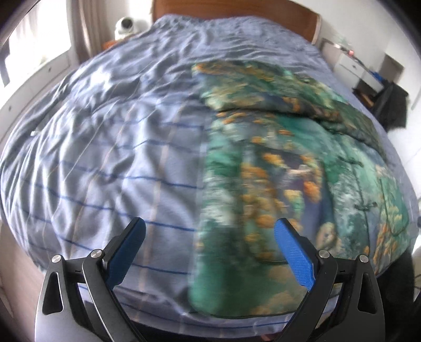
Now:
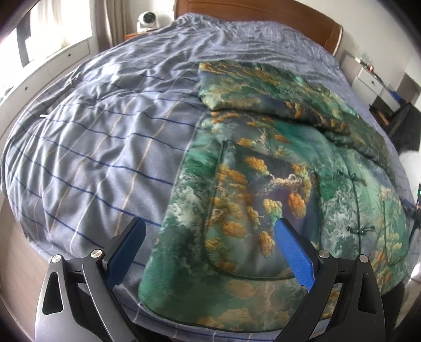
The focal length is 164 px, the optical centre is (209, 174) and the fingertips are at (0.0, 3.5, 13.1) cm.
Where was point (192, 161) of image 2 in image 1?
[215, 163]
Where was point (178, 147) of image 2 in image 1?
[194, 150]
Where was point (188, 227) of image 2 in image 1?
[230, 227]
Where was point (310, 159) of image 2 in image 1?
[314, 149]
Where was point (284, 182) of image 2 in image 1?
[298, 173]
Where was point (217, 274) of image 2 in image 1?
[259, 265]
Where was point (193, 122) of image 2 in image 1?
[202, 125]
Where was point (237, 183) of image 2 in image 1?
[261, 179]
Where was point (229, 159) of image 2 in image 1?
[250, 157]
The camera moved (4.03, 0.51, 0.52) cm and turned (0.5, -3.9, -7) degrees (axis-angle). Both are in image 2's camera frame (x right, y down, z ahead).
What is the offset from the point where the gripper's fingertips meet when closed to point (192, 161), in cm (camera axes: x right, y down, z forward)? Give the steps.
Match in image 1: (215, 163)
Lens distortion: small
With the camera's turn undone = (215, 163) rotated by (-0.5, 3.9, 7) degrees = (227, 166)
Shift in x = 227 − 192 = 35 px
Pixels from centre = 227 − 209 = 18 px
Depth = (focal length × move right − pixels from centre × move ahead) / shift = (164 × 4.03 − 18 × 0.52) / 35 = (660.92 − 9.36) / 35 = 651.56 / 35 = 18.6 cm
Right of the camera = (x − centre x) × depth / focal length = (192 − 209) × 18.6 / 164 = -1.9 cm
Down from the camera = (y − centre y) × depth / focal length = (161 − 174) × 18.6 / 164 = -1.5 cm
Offset = (right, down, depth) − fingertips = (-1.9, -1.5, 18.6) − (0.0, 3.5, 13.1) = (-1.9, -5.0, 5.5) cm
If I closed now, would that point be between the fingertips? no
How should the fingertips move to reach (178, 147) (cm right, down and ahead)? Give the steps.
Match in image 1: (194, 150)
Lens distortion: small
With the camera's turn undone = (194, 150) rotated by (-0.5, 3.9, 7) degrees = (208, 151)
Shift in x = 208 − 178 = 30 px
Pixels from centre = 208 − 209 = -1 px
Depth = (focal length × move right − pixels from centre × move ahead) / shift = (164 × 4.03 − (-1) × 0.52) / 30 = (660.92 − (-0.52)) / 30 = 661.44 / 30 = 22.0 cm
Right of the camera ≈ -4.2 cm
Down from the camera ≈ -3.8 cm
Offset = (right, down, depth) − fingertips = (-4.2, -3.8, 22.0) − (0.0, 3.5, 13.1) = (-4.2, -7.3, 8.9) cm
If I closed now, would that point be between the fingertips? no
